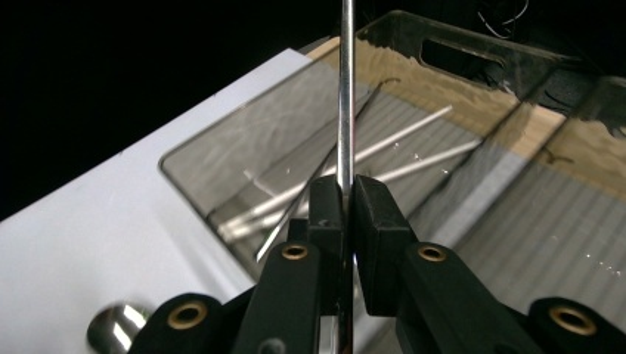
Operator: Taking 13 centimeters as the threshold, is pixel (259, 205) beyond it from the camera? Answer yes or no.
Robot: yes
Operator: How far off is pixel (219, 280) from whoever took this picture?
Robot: The depth is 24.1 centimeters.
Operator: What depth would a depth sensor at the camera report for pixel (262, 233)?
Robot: It's about 25.8 centimeters away.
